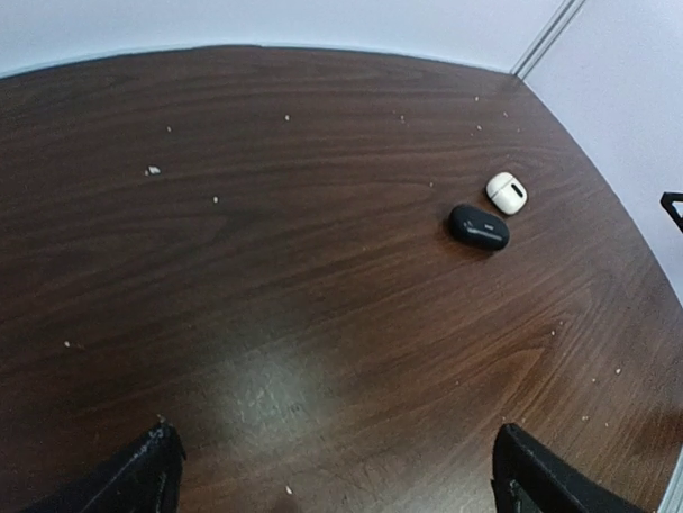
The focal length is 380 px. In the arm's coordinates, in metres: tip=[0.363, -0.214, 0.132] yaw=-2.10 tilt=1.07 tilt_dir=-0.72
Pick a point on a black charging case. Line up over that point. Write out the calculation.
Black charging case: pixel (474, 226)
Spot straight below the gripper: (264, 465)
Gap right in the picture ≈ 0.163 m
Gap up in the picture ≈ 0.196 m
Picture right, in the arm's axes = (cos(yaw), sin(yaw)) = (cos(-2.10), sin(-2.10)) = (-0.505, -0.863)
Picture up, in the arm's axes = (-sin(yaw), cos(yaw)) = (0.863, -0.505)
Move = gap right · picture right + gap up · picture up = 0.163 · (-0.505, -0.863) + 0.196 · (0.863, -0.505) = (0.087, -0.240) m
New position = tip + move = (0.363, -0.214) + (0.087, -0.240) = (0.450, -0.454) m
Length of the move = √(0.087² + (-0.240)²) = 0.255 m
Lined up to begin with (within 0.02 m)? 0.255 ≥ 0.02, so no
